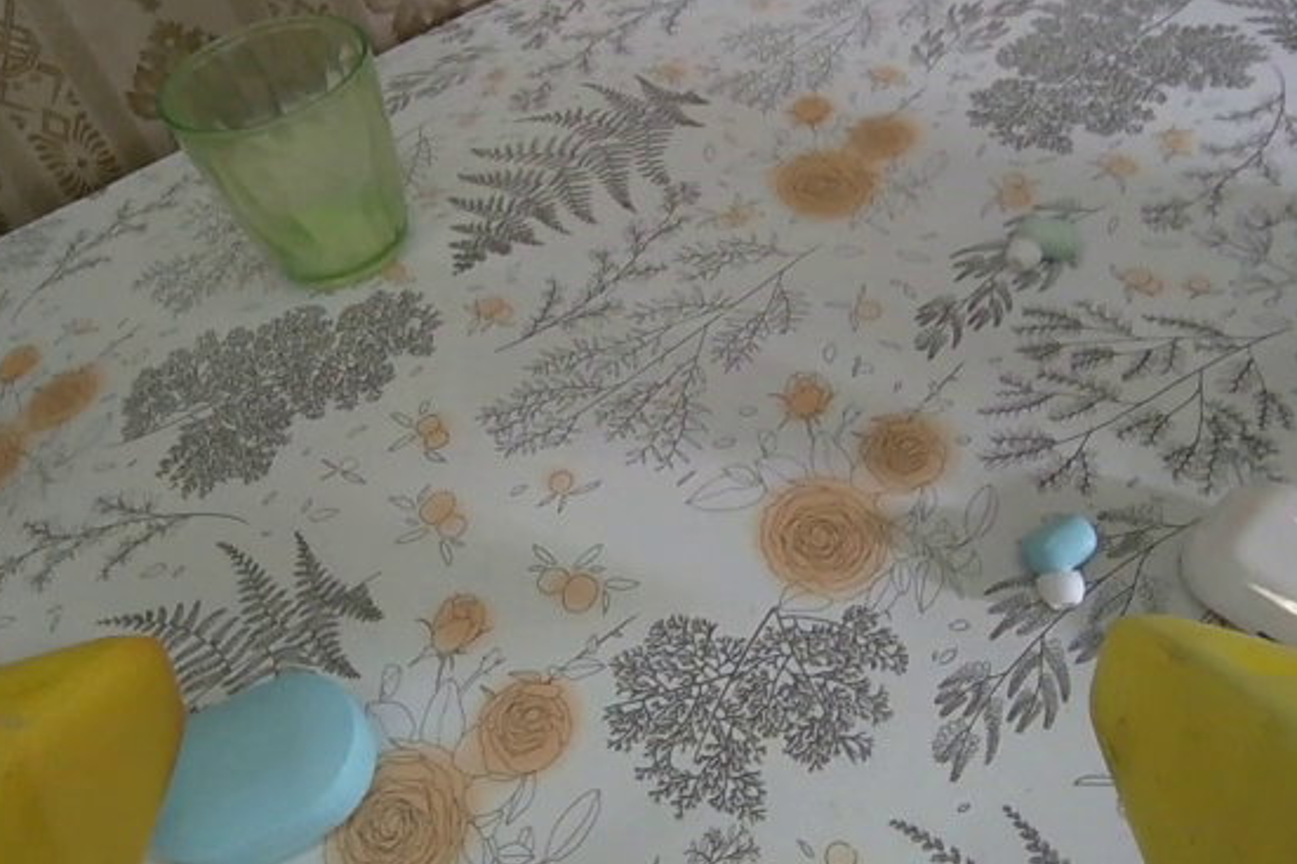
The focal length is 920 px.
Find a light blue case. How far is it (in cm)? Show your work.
Position in the image: (281, 759)
Opposite edges: (223, 703), (291, 855)
Size in the image = sqrt((291 - 223)^2 + (855 - 703)^2) = 167 px
Physical size: about 4.3 cm
Depth = focal length * physical size / size in the image = 920 * 4.3 / 167 = 23.7 cm
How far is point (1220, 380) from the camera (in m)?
0.303
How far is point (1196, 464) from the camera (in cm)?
28.4
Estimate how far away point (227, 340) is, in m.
0.388
